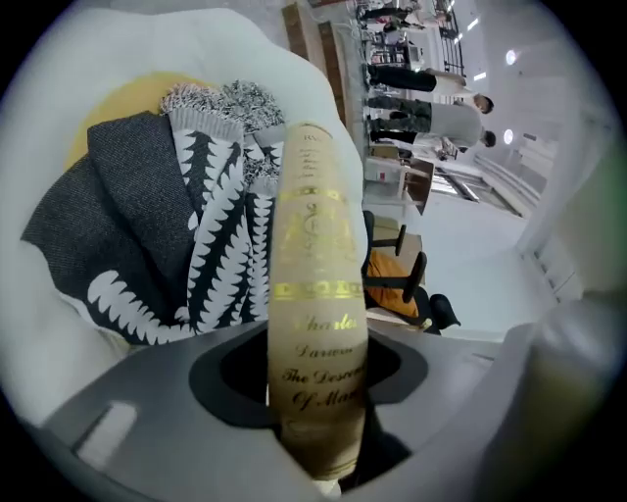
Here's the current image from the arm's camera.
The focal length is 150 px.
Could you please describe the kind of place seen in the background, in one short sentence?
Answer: It is a bright indoor room with pale walls, ceiling lights and people standing around.
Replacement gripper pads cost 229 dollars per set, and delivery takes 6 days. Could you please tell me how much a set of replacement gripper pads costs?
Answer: 229 dollars per set
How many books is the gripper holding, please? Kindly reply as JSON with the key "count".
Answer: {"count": 1}
Distance, the spot seen at (x=211, y=246) to pixel (x=386, y=151)?
Answer: Roughly 278.7 centimeters.
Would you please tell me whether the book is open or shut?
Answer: It is shut.
